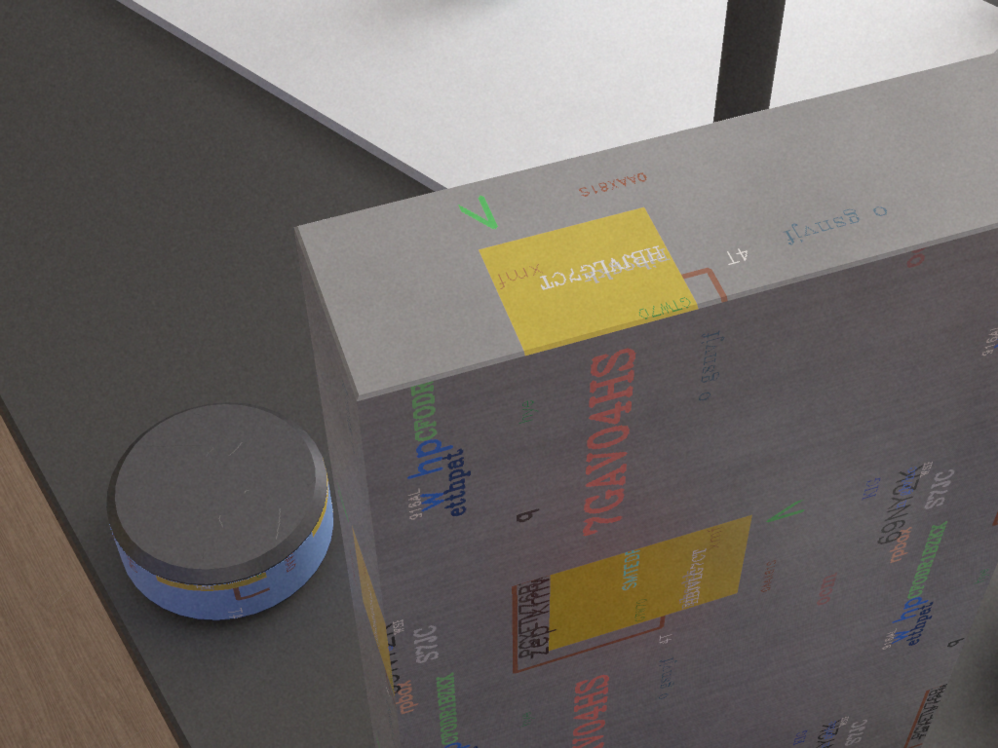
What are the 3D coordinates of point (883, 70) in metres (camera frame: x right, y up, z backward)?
(0.190, 0.150, -0.828)

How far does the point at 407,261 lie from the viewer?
36.6 centimetres

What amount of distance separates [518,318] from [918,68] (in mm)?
534

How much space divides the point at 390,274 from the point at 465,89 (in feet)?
1.558

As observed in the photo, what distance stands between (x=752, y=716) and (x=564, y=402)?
0.669 ft

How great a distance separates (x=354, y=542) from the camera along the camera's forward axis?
44.0 centimetres

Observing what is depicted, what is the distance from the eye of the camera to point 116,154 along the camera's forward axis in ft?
2.651

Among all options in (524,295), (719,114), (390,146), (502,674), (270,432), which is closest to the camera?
(524,295)

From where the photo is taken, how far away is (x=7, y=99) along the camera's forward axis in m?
0.833

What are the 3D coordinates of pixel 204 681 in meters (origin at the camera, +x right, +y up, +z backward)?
(-0.111, -0.116, -0.631)

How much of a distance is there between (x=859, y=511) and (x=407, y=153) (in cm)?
39.9

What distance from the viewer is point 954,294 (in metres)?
0.385

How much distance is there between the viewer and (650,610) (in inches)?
17.87

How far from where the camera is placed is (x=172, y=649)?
64.0 cm

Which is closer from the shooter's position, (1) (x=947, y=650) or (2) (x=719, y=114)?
(1) (x=947, y=650)

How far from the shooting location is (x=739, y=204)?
375 mm

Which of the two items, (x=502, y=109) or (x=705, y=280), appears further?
(x=502, y=109)
